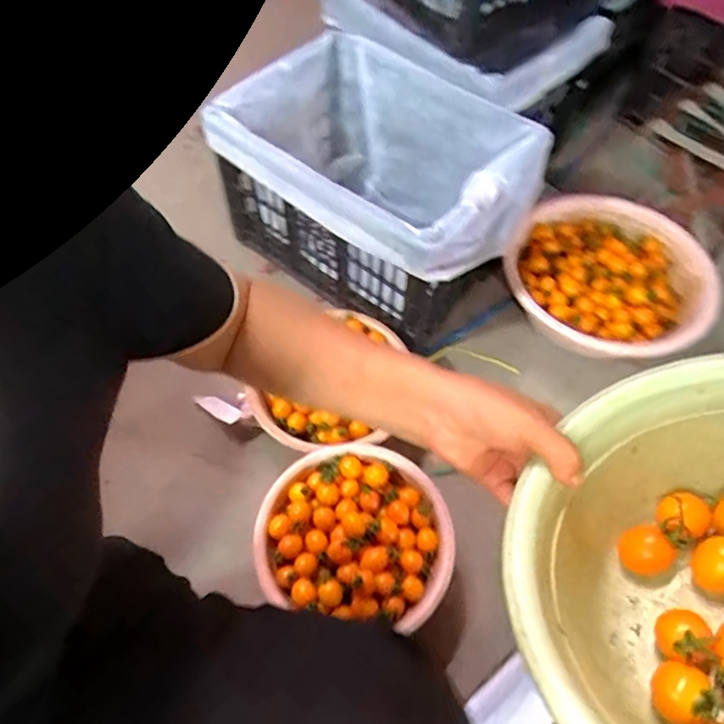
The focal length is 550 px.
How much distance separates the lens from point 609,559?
1.204 feet

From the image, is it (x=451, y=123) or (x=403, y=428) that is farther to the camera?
(x=451, y=123)

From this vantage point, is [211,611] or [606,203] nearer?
[211,611]

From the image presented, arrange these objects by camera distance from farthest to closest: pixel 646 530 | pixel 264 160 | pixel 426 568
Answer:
pixel 264 160, pixel 426 568, pixel 646 530

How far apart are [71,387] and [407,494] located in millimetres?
527

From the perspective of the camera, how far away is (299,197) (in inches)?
34.95

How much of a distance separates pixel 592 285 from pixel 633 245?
0.147 meters

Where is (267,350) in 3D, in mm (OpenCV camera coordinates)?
(-72, -9, 421)

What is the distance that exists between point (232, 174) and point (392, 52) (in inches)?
14.84

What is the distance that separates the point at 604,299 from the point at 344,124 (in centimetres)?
63.7

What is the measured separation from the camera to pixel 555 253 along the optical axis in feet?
3.400

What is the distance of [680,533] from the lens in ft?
1.174

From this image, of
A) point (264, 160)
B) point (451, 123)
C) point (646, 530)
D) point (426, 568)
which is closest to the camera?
point (646, 530)

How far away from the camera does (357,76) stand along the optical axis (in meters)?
1.071

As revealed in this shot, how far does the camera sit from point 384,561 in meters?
0.712

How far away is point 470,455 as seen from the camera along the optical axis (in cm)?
35.5

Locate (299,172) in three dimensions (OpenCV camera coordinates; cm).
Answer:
(-9.8, -29.9, 86.6)

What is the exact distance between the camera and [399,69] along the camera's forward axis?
1.011 m

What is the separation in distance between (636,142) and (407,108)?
793 mm

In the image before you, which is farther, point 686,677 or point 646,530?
point 646,530

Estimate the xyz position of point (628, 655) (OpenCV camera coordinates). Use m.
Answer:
(0.167, 0.184, 0.343)

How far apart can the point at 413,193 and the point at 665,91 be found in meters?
0.627

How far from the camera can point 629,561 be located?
0.364m
